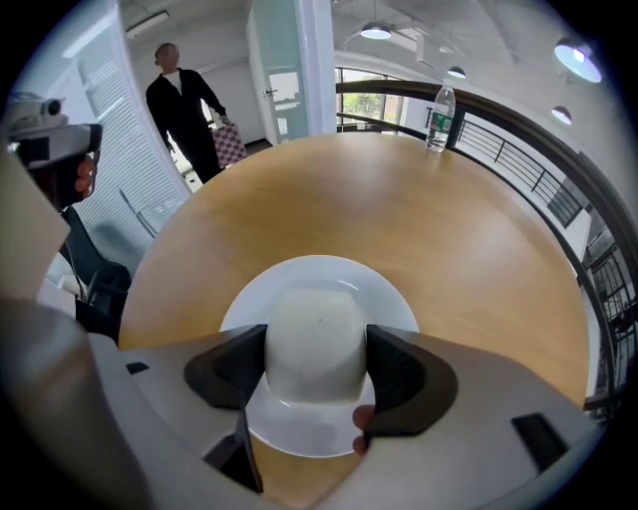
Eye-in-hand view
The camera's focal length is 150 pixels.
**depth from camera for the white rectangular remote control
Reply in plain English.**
I can't find the white rectangular remote control in this picture.

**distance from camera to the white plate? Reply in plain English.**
From the viewpoint of this photo, the white plate is 4.5 in away.

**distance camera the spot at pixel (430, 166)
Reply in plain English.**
The scene depth at the spot at pixel (430, 166) is 10.6 in.

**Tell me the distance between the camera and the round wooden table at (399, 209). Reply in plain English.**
In this image, the depth of the round wooden table at (399, 209) is roughly 7.4 in.

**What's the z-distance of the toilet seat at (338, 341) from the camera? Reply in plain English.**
I don't see the toilet seat anywhere in the frame.

